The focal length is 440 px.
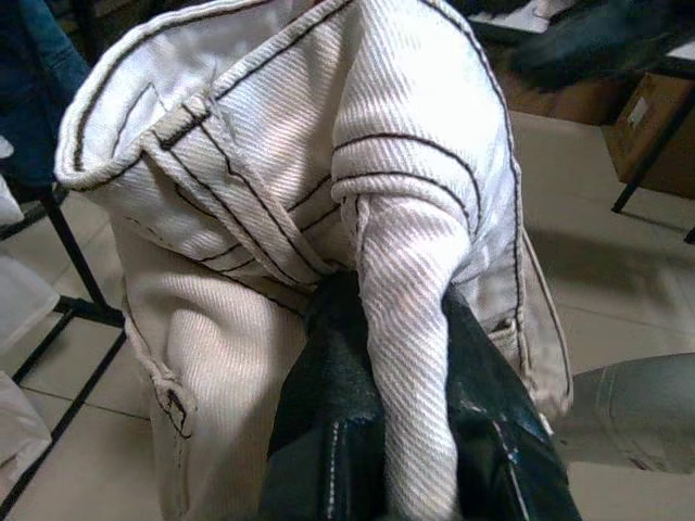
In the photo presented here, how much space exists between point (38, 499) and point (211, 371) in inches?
38.63

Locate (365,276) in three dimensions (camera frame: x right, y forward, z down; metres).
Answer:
(0.002, 0.064, 0.002)

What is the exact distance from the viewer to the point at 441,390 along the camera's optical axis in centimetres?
5.7

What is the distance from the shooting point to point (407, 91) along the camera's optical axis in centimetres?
6.9

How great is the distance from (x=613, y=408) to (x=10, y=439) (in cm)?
92.4

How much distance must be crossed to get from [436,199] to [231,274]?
5.1cm

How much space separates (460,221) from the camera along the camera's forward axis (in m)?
0.07

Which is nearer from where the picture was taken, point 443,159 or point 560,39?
point 443,159

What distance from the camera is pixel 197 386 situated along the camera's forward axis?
0.09m

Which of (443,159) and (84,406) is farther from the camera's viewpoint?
(84,406)

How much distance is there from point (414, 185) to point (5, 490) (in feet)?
3.47

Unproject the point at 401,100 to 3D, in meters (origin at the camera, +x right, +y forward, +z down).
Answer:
(0.007, 0.068, -0.025)

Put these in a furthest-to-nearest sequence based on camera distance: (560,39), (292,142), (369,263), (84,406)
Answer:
(84,406) > (560,39) > (292,142) > (369,263)

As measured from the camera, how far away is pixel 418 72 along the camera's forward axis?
7.2 cm

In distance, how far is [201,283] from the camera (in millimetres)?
98

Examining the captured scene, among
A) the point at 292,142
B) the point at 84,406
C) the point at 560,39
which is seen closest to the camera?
the point at 292,142

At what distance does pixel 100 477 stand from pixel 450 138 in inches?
39.17

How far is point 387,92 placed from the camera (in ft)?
0.22

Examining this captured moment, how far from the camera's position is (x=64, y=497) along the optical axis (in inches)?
31.70

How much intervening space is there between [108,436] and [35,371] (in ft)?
0.69

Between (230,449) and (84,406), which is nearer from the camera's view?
(230,449)

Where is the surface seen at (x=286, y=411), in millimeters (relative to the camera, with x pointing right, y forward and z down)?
(-10, 64, 21)

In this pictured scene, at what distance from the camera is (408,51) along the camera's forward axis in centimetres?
7.2
